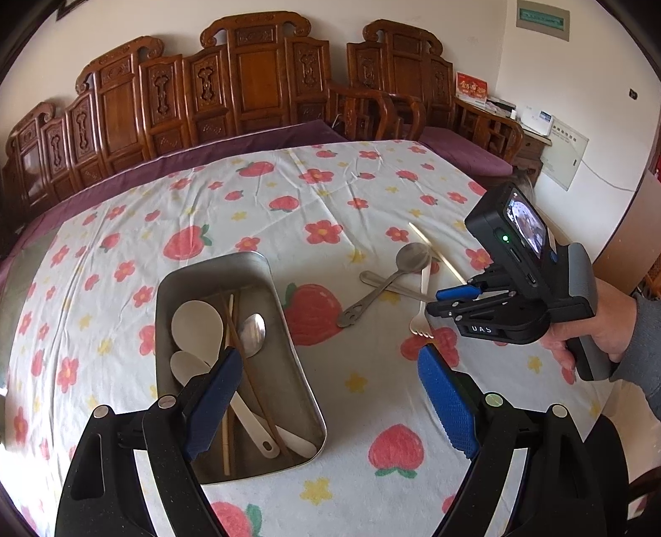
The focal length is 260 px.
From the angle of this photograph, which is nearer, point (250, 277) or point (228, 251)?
point (250, 277)

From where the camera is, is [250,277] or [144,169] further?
[144,169]

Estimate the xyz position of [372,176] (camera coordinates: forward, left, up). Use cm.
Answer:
(50.2, -8.6, 18.9)

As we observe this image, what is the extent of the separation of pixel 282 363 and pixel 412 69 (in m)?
1.568

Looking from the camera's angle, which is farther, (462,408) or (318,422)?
(318,422)

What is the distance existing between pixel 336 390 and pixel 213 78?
1.293m

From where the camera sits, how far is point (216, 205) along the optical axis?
419 mm

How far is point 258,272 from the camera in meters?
0.274

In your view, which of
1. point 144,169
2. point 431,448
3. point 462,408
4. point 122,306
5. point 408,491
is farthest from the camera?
point 144,169

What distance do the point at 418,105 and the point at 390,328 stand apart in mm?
793

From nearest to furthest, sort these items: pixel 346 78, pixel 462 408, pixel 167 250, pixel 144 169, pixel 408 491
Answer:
1. pixel 462 408
2. pixel 408 491
3. pixel 167 250
4. pixel 144 169
5. pixel 346 78

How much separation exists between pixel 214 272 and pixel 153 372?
133 mm

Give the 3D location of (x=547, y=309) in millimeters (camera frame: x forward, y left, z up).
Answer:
(136, -157, -27)

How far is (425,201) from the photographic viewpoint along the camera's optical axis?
0.451 metres

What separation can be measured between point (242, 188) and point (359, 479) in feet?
1.578

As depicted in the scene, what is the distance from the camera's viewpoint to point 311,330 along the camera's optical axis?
0.857 ft

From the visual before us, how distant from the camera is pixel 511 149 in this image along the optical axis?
0.985 metres

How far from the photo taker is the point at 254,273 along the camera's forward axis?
279 mm

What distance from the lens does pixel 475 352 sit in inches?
9.58

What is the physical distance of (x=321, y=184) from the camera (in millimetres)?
469

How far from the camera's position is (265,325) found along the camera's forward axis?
0.261 m

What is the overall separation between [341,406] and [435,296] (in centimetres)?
17.4

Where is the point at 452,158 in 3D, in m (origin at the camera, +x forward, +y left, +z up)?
(0.869, -0.477, 0.437)
